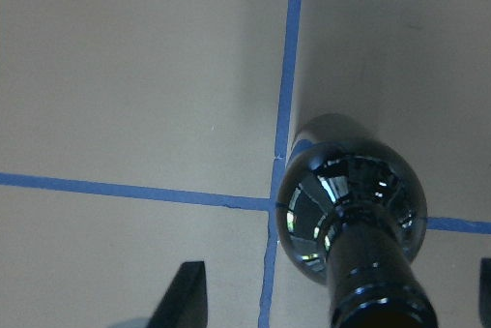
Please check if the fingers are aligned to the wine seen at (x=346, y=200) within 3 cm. Yes
